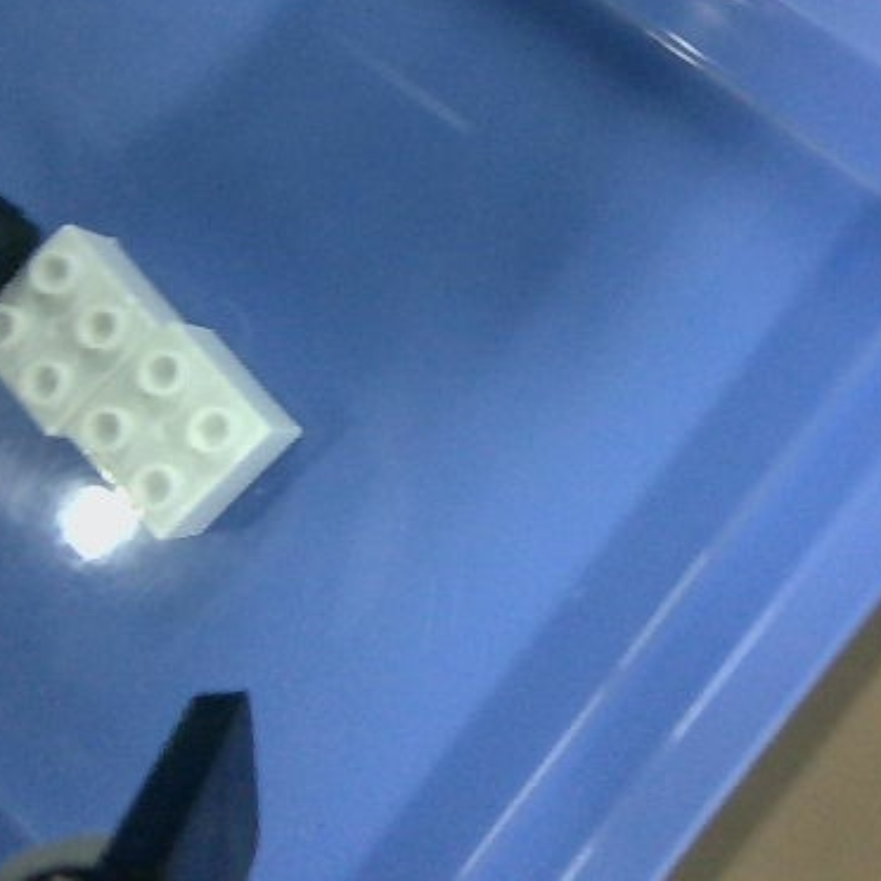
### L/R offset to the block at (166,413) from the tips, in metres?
0.079 left

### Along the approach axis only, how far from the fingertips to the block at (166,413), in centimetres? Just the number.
6.6

